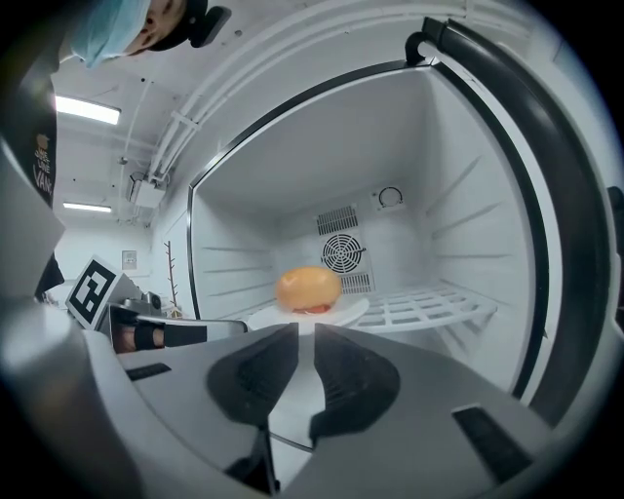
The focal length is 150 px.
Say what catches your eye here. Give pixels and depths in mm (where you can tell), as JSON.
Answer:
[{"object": "fan grille", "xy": [341, 252], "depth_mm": 309}, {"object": "shelf", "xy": [419, 308], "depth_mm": 137}, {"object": "food", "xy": [307, 288]}, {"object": "plate", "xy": [343, 310]}]

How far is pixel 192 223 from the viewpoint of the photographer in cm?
21.0

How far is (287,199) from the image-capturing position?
0.312 metres

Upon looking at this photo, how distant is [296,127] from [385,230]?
236 millimetres

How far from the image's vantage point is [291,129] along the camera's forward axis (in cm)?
14.6

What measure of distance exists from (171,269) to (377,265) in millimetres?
2798

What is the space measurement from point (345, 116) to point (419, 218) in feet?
0.726

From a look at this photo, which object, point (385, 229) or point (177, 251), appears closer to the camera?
point (385, 229)

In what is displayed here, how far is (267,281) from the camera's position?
342 mm

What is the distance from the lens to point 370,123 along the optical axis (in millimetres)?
140

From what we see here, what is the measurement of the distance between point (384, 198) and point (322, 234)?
154mm

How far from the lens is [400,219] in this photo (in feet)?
0.853

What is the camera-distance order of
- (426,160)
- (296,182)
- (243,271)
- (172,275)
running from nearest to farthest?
(426,160), (296,182), (243,271), (172,275)

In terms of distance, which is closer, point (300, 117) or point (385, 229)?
point (300, 117)

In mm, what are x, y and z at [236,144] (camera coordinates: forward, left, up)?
(161, 96, 144)

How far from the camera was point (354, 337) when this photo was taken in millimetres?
82

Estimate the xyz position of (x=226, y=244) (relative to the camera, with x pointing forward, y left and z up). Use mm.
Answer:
(262, 155, 14)

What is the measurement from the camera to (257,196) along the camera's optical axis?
281 millimetres
